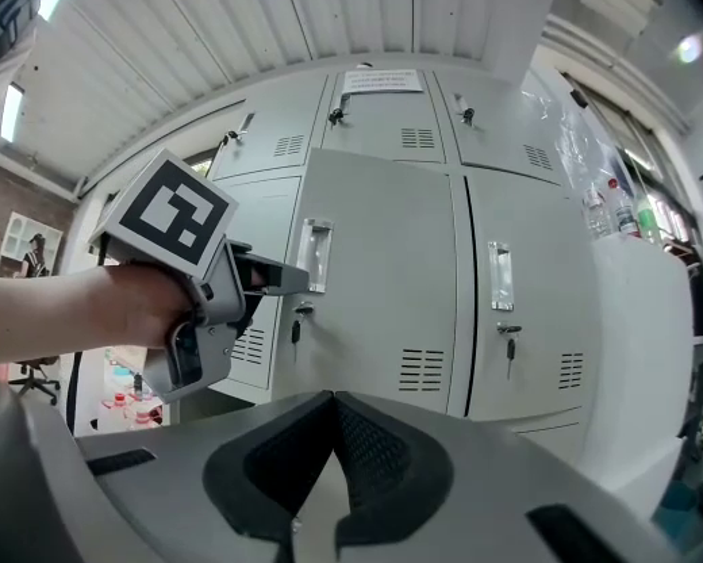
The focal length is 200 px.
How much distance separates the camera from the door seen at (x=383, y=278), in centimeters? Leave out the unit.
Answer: 30.9
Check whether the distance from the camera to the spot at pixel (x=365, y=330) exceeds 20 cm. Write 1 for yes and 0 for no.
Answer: 1
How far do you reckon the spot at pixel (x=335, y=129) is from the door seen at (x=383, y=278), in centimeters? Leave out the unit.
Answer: 36.9
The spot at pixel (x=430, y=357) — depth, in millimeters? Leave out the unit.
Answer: 277
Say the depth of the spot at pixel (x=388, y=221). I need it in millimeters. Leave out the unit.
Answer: 330
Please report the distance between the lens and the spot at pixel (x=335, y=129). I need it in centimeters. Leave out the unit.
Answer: 41.2
